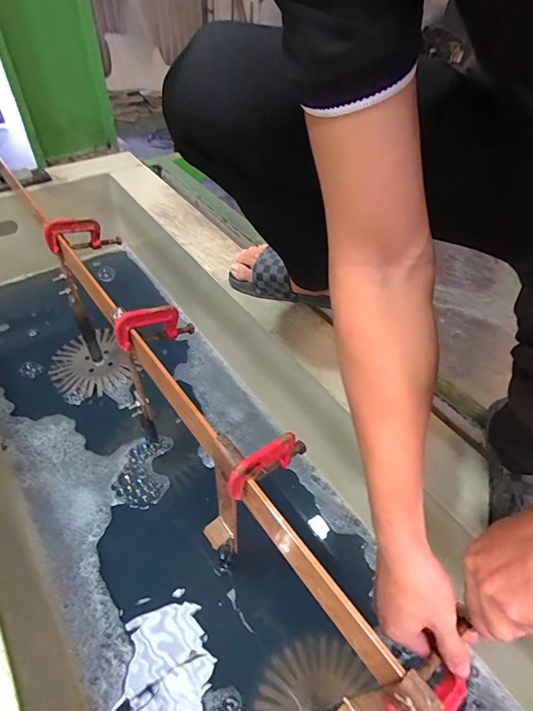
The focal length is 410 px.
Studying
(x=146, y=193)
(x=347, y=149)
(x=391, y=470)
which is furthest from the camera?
(x=146, y=193)

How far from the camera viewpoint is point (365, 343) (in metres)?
0.30

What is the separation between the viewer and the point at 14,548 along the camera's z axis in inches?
25.48

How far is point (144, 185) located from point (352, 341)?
0.97m

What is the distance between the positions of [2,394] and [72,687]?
0.55m

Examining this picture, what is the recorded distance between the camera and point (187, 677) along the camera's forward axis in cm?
57.2

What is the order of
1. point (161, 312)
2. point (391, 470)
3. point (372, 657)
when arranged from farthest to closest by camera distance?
1. point (161, 312)
2. point (372, 657)
3. point (391, 470)

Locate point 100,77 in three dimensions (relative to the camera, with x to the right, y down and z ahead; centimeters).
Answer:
(-58.0, -96.8, 142.2)

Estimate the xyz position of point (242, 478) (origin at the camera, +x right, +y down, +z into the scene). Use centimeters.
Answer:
(-2.4, 12.3, 40.8)

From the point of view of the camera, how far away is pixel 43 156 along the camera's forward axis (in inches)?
56.11

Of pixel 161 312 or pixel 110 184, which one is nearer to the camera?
pixel 161 312

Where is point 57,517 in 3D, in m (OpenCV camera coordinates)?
(-0.361, 0.279, 0.703)

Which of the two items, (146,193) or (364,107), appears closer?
(364,107)

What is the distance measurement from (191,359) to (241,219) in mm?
353

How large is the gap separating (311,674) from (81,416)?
623 mm

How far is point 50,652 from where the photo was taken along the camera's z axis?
577 millimetres

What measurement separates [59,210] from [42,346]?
0.45m

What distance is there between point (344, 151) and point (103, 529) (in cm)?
69.8

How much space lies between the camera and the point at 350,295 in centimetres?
29.5

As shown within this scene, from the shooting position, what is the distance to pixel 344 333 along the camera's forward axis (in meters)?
0.31

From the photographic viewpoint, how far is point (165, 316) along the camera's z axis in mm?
579

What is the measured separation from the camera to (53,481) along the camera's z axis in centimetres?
75.2
